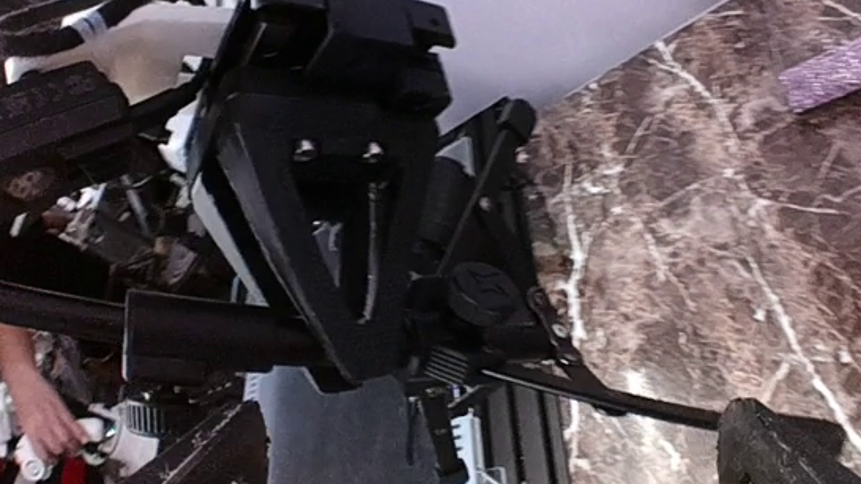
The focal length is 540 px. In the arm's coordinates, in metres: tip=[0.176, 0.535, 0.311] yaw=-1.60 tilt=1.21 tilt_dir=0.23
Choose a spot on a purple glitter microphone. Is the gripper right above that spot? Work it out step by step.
Purple glitter microphone: pixel (808, 81)
Spot straight below the gripper: (752, 478)
Gap right in the image ≈ 0.123 m
Gap up in the image ≈ 0.266 m
Image right, in the arm's axes = (cos(yaw), sin(yaw)) = (cos(-1.60), sin(-1.60)) = (-0.029, -1.000)
Image up, in the arm's axes = (-sin(yaw), cos(yaw)) = (1.000, -0.029)
Move = gap right × image right + gap up × image up = 0.123 × (-0.029, -1.000) + 0.266 × (1.000, -0.029) = (0.262, -0.131) m
New position = tip + move = (0.176, 0.535) + (0.262, -0.131) = (0.438, 0.404) m
Length of the move = √(0.262² + (-0.131)²) = 0.293 m
Lined up (within 0.02 m)? 0.293 ≥ 0.02, so no
